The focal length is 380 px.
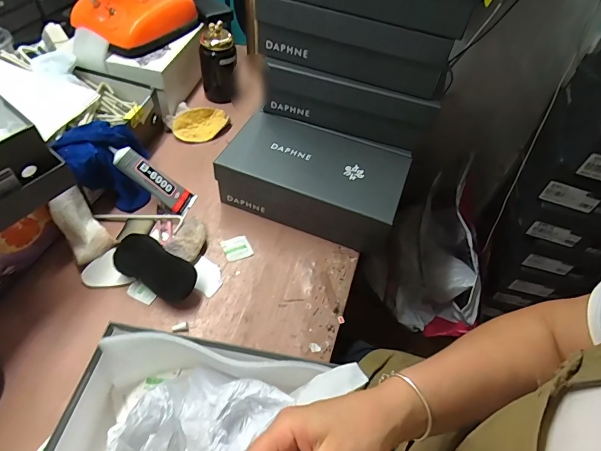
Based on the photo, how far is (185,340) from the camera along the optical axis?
0.437 metres

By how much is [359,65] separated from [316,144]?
143 millimetres

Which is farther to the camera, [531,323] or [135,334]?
[135,334]

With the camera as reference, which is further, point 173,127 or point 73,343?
point 173,127

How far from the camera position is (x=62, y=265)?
22.65 inches

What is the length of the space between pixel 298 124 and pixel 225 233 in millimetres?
235

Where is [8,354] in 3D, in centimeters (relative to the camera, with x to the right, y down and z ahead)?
(-39.0, 17.3, 50.7)

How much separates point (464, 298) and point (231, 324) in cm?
52.8

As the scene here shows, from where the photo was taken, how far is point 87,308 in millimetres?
546

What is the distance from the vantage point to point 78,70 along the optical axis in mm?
738

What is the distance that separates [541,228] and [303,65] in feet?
2.040

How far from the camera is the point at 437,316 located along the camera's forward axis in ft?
2.864

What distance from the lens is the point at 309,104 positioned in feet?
2.136

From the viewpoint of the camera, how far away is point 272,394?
0.421 m

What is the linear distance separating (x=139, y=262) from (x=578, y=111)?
87.5 centimetres

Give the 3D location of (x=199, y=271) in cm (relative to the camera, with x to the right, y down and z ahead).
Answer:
(-15.8, 7.2, 59.3)

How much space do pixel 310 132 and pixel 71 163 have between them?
385mm

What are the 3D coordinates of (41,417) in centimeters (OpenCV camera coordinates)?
(-31.7, 23.5, 46.5)

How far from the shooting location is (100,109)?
72.9 centimetres

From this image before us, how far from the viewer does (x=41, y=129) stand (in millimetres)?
676

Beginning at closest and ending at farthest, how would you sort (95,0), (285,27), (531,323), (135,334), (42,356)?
(531,323) < (135,334) < (42,356) < (285,27) < (95,0)

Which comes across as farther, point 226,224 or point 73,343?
point 226,224

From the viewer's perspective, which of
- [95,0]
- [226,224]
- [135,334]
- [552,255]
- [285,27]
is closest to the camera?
[135,334]
